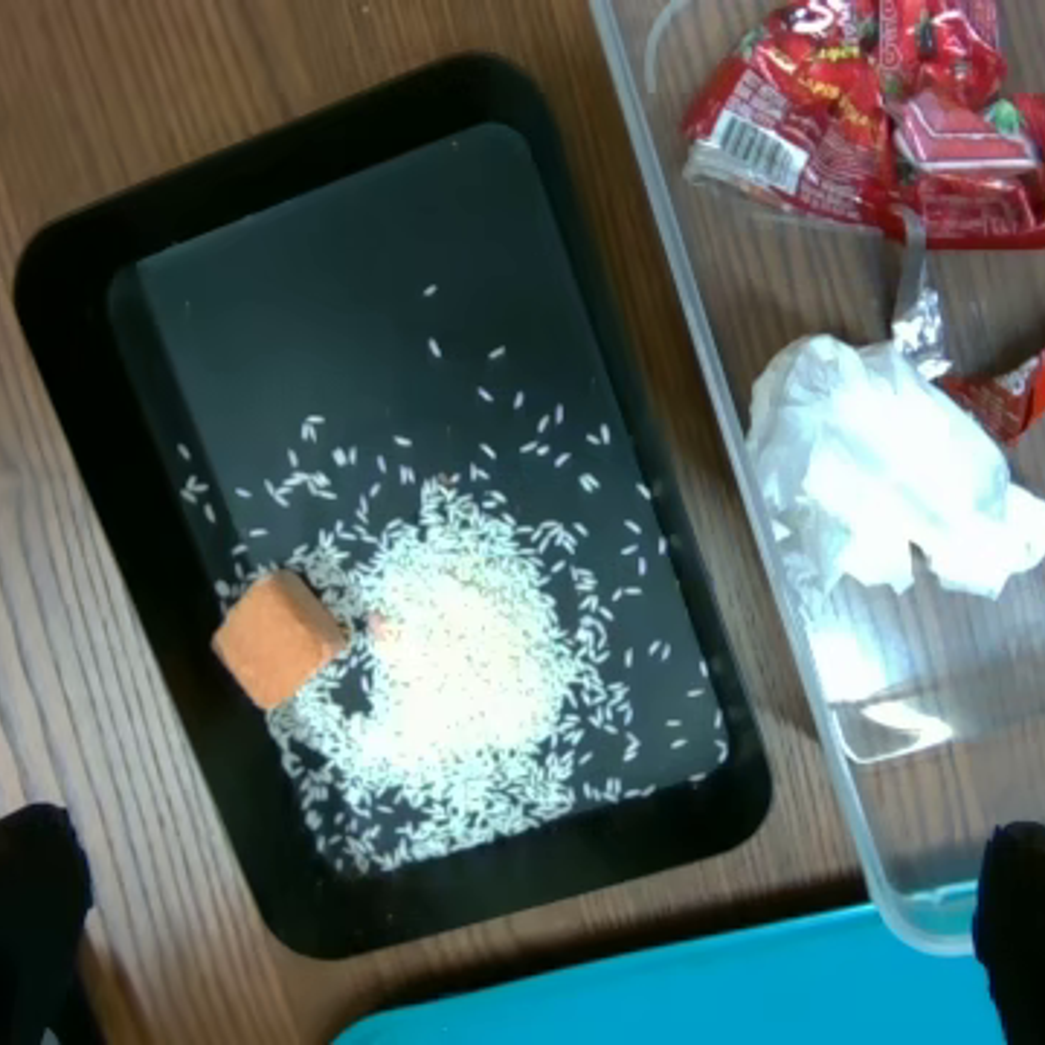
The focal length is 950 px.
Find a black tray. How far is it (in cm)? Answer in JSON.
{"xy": [161, 291], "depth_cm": 33.9}
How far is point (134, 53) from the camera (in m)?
0.33
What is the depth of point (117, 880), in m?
0.38
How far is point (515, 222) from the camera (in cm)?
32.5
